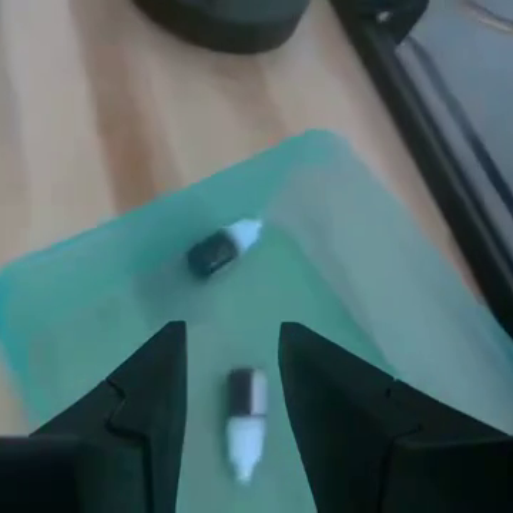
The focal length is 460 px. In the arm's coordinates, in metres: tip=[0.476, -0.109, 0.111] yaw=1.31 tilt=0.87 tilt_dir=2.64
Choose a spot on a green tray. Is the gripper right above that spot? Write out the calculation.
Green tray: pixel (345, 271)
Spot straight below the gripper: (142, 415)
Error right in the image ≈ 0.118 m
Error up in the image ≈ 0.086 m
Image right, in the arm's axes = (cos(yaw), sin(yaw)) = (cos(1.31), sin(1.31)) = (0.258, 0.966)
Image up, in the arm's axes = (-sin(yaw), cos(yaw)) = (-0.966, 0.258)
Move = error right × image right + error up × image up = 0.118 × (0.258, 0.966) + 0.086 × (-0.966, 0.258) = (-0.053, 0.136) m
Goal = tip + move = (0.476, -0.109) + (-0.053, 0.136) = (0.423, 0.027) m
Length of the move = √((-0.053)² + 0.136²) = 0.146 m
Lined up (within 0.02 m)? 0.146 ≥ 0.02, so no
